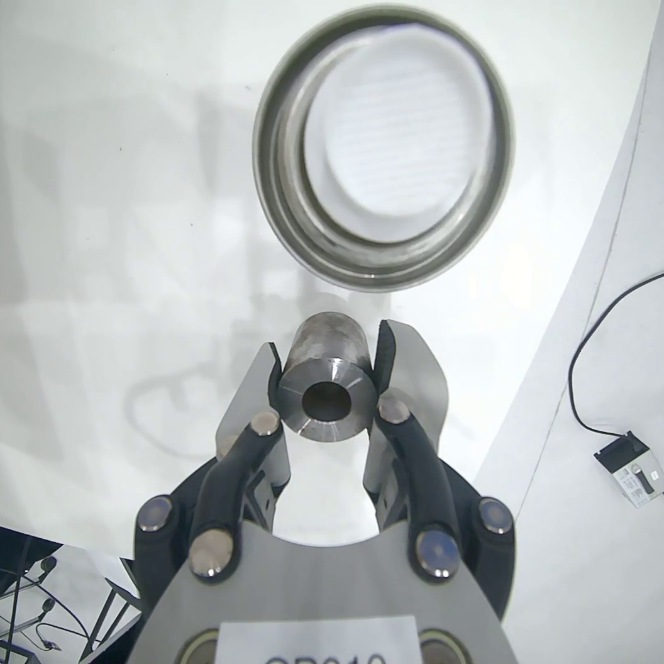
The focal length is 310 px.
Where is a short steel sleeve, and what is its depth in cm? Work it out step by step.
Position in the image: (326, 390)
Edge pixels: (284, 366), (375, 388)
Span in the image = sqrt((375 - 284)^2 + (388 - 366)^2) = 94 px
True span: about 3.0 cm
Depth = focal length * true span / span in the image = 310 * 3.0 / 94 = 9.9 cm
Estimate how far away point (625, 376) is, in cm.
75.7
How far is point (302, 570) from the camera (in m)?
0.059
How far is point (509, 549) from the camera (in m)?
0.062
